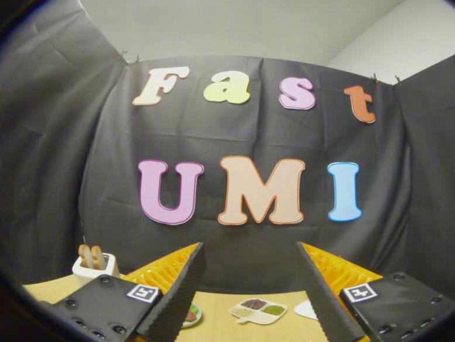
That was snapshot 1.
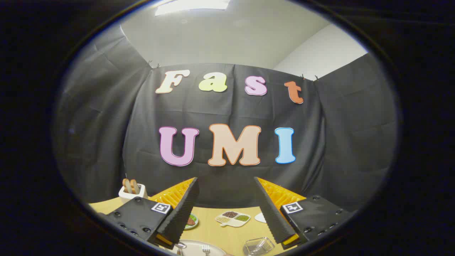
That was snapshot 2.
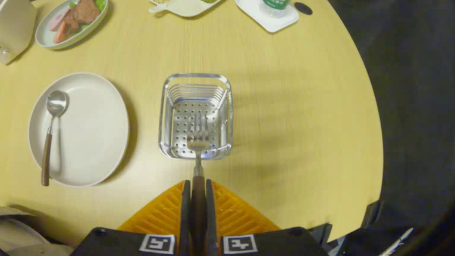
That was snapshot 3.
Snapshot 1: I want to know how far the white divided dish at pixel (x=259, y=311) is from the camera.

18.5 inches

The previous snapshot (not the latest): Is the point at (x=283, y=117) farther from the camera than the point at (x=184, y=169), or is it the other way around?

The point at (x=283, y=117)

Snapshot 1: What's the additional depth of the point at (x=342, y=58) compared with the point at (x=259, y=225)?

58.4 inches

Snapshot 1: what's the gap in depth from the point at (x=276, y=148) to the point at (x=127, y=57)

9.2 inches

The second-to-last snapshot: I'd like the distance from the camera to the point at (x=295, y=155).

31.6 inches

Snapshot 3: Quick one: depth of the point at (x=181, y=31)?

13.2 inches

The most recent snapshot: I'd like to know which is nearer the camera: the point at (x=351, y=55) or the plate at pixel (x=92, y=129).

The plate at pixel (x=92, y=129)

